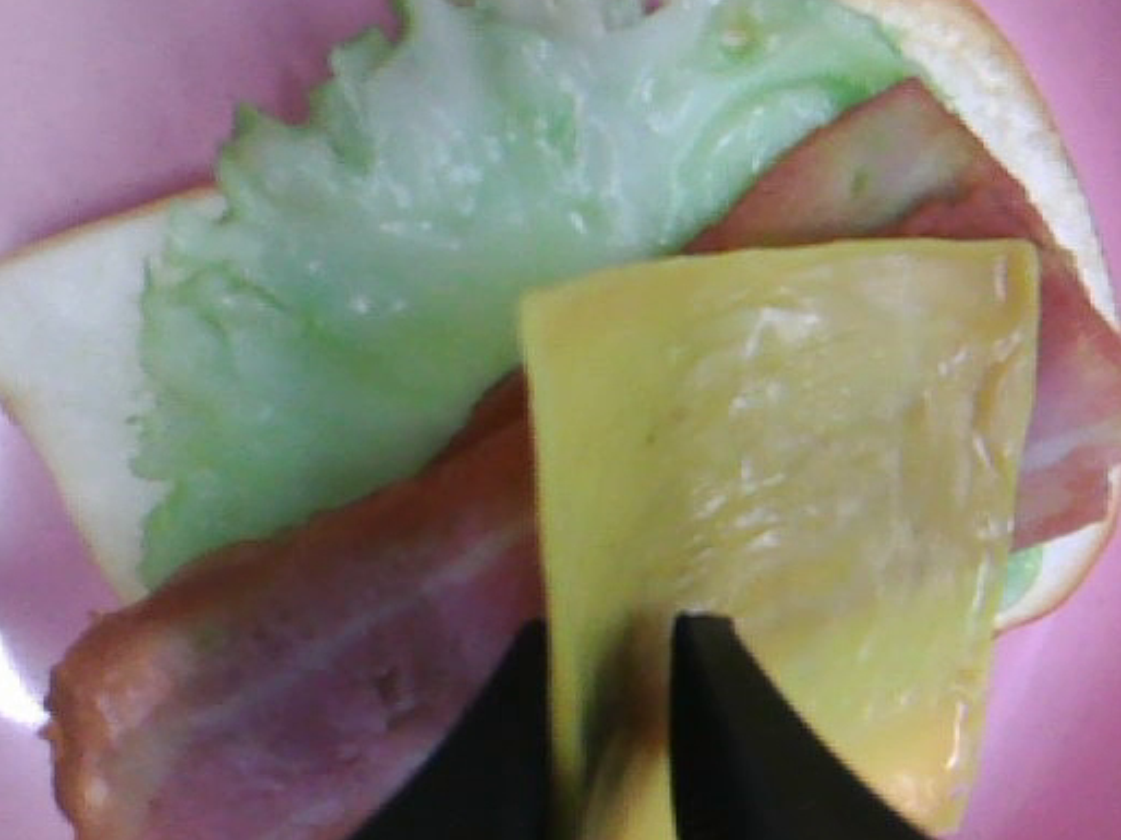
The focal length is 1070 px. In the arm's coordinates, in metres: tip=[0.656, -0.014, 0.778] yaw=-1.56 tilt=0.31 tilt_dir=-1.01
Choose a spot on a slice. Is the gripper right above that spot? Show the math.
Slice: at (781, 433)
Going straight down, the gripper lands at: (618, 695)
Gap right in the image ≈ 0.019 m
Gap up in the image ≈ 0.030 m
Image right, in the arm's axes = (cos(yaw), sin(yaw)) = (cos(-1.56), sin(-1.56)) = (0.011, -1.000)
Image up, in the arm's axes = (-sin(yaw), cos(yaw)) = (1.000, 0.011)
Move = gap right × image right + gap up × image up = 0.019 × (0.011, -1.000) + 0.030 × (1.000, 0.011) = (0.030, -0.019) m
New position = tip + move = (0.656, -0.014) + (0.030, -0.019) = (0.686, -0.033) m
Distance to move = √(0.030² + (-0.019)²) = 0.036 m
Lined up (within 0.02 m)? 0.036 ≥ 0.02, so no
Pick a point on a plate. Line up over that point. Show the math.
Plate: at (88, 62)
Going straight down, the gripper lands at: (618, 695)
Gap right in the image ≈ -0.055 m
Gap up in the image ≈ 0.069 m
Image right, in the arm's axes = (cos(yaw), sin(yaw)) = (cos(-1.56), sin(-1.56)) = (0.011, -1.000)
Image up, in the arm's axes = (-sin(yaw), cos(yaw)) = (1.000, 0.011)
Move = gap right × image right + gap up × image up = -0.055 × (0.011, -1.000) + 0.069 × (1.000, 0.011) = (0.068, 0.056) m
New position = tip + move = (0.656, -0.014) + (0.068, 0.056) = (0.724, 0.042) m
Distance to move = √(0.068² + 0.056²) = 0.088 m
Lined up before the move (within 0.02 m)? 0.088 ≥ 0.02, so no
